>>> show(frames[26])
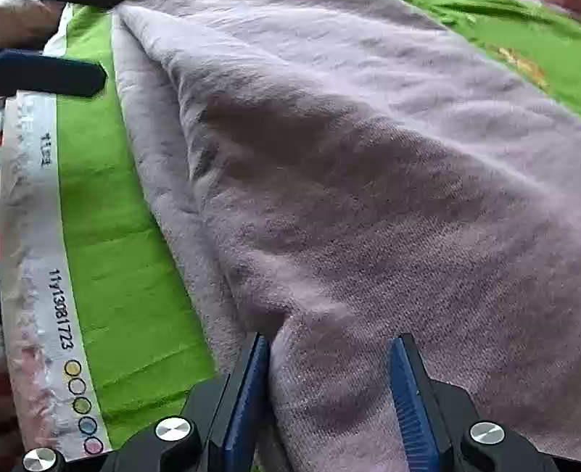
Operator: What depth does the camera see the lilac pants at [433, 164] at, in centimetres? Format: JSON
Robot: {"result_cm": 14.3}
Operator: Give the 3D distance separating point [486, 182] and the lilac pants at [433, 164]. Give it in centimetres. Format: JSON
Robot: {"result_cm": 2.0}
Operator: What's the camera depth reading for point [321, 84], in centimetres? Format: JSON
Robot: {"result_cm": 16.3}
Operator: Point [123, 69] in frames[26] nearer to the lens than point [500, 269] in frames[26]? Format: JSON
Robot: {"result": false}
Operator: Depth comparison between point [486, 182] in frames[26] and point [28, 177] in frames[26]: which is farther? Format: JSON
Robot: {"result": "point [28, 177] in frames[26]"}
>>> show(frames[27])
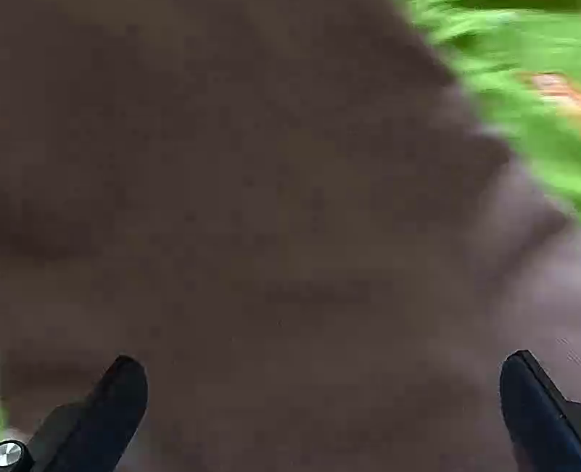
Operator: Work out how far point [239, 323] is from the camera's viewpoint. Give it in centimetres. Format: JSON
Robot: {"result_cm": 11.9}
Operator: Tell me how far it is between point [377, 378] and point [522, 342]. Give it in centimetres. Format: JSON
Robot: {"result_cm": 4.4}
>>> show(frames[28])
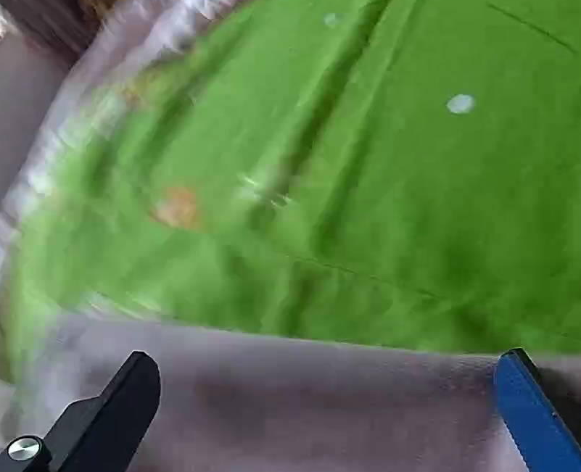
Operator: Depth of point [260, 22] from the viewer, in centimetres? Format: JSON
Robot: {"result_cm": 33.0}
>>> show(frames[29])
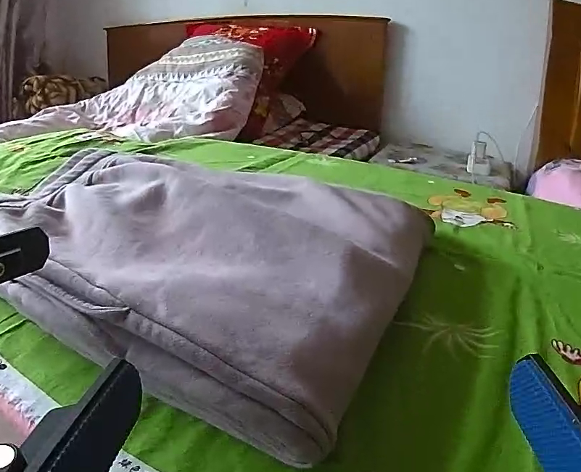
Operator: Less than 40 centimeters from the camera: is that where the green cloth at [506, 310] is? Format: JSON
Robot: {"result": true}
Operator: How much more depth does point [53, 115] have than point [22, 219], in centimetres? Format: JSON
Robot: {"result_cm": 116.2}
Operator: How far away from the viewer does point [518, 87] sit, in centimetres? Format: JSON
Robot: {"result_cm": 146.2}
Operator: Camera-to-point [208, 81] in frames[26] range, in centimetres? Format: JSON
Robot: {"result_cm": 16.3}
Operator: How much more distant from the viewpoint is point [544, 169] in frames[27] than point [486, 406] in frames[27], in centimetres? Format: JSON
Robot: {"result_cm": 5.1}
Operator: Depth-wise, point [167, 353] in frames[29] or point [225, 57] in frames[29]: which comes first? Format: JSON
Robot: {"result": "point [167, 353] in frames[29]"}
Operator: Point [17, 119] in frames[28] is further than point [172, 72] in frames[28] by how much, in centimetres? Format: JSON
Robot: {"result_cm": 152.1}
